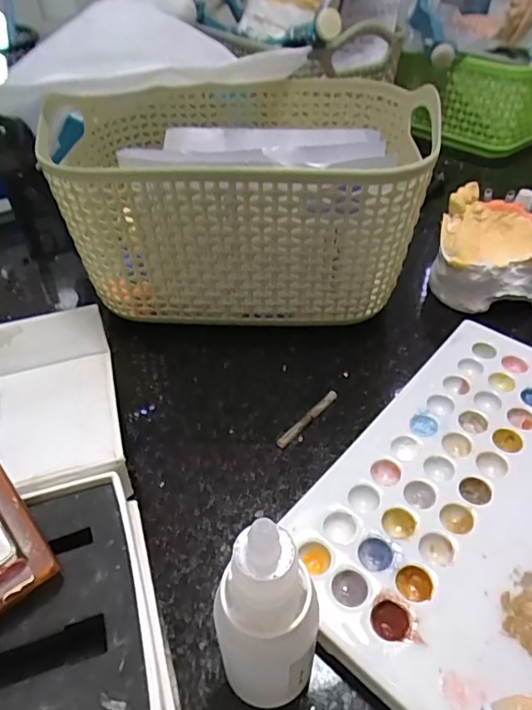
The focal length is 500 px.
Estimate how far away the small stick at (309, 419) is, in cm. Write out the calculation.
Opposite edges: (278, 447), (336, 392)
Real span ≈ 3.3 cm
Span in the image = √((336 - 278)² + (447 - 392)²) = 80 px
Depth = focal length × real span / span in the image = 500 × 3.3 / 80 = 20.6 cm
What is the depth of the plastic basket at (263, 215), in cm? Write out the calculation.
Opposite edges: (35, 154), (439, 154)
Real span ≈ 20.6 cm
Span in the image = 439 - 35 = 404 px
Depth = focal length × real span / span in the image = 500 × 20.6 / 404 = 25.5 cm
